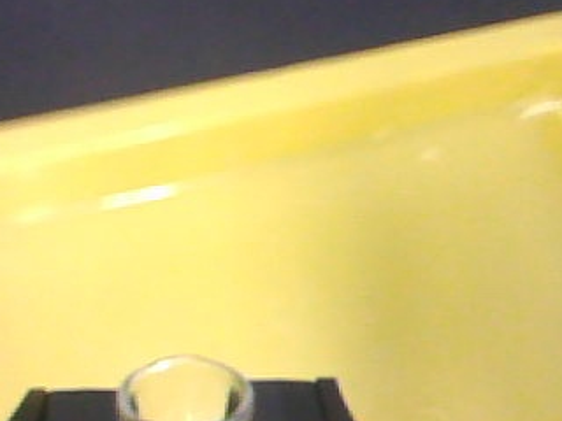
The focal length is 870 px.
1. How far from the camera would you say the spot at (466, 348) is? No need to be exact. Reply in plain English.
The spot at (466, 348) sits about 31cm away.
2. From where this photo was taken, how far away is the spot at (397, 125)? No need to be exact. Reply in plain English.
33cm or so.
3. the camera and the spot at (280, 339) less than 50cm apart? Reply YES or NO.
YES.
